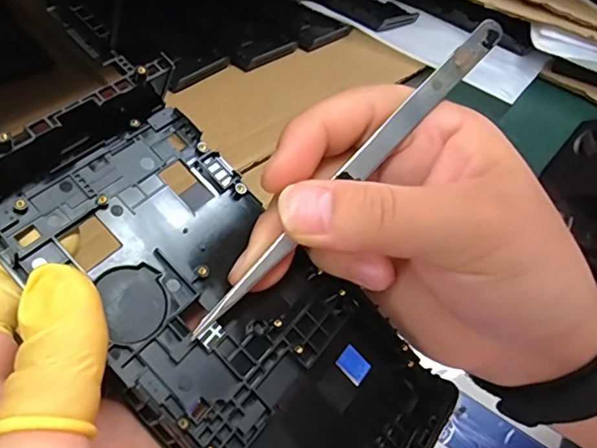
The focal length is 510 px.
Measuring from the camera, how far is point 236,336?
15.1cm

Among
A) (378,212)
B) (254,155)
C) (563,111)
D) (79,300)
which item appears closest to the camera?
(79,300)

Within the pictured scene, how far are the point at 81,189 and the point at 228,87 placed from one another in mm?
359

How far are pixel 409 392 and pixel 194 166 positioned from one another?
10.2 centimetres

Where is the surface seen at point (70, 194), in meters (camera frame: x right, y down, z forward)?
(-0.068, -0.009, 0.145)

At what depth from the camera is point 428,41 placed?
1.961ft

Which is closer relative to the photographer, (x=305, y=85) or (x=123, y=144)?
(x=123, y=144)

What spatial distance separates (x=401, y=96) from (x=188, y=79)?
0.35 meters

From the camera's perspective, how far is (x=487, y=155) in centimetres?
15.3

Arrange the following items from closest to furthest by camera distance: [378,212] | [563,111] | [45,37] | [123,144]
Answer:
[378,212] < [123,144] < [45,37] < [563,111]

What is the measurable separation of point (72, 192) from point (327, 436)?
10.3 cm

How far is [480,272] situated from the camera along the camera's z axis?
0.454ft

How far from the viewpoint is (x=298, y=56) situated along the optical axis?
0.55 meters

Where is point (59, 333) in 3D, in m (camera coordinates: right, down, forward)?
(-0.050, 0.023, 0.104)

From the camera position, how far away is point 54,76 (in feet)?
1.49

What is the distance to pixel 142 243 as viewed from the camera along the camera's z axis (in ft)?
0.49

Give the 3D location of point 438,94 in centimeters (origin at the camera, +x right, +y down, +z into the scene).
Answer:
(4.2, -4.0, 15.9)

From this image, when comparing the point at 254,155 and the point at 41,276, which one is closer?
the point at 41,276

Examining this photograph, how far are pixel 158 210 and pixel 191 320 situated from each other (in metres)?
0.04

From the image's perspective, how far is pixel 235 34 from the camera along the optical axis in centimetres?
53.7

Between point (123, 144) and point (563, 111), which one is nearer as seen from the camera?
point (123, 144)

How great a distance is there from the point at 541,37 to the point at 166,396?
0.61 metres

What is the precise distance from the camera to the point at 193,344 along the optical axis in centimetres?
14.4
